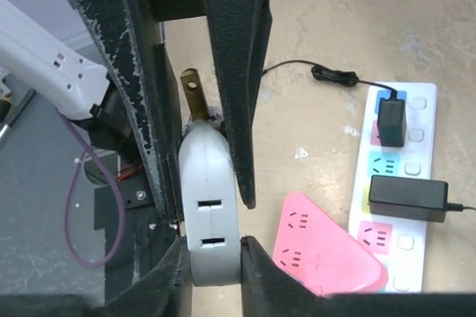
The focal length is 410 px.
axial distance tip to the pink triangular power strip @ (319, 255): 13.3 centimetres
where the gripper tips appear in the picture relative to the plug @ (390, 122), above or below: below
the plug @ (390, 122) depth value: 42.9 centimetres
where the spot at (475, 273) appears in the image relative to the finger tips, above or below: below
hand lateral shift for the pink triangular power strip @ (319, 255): 10.2 centimetres to the right
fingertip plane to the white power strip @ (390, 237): 15.3 centimetres
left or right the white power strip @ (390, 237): right
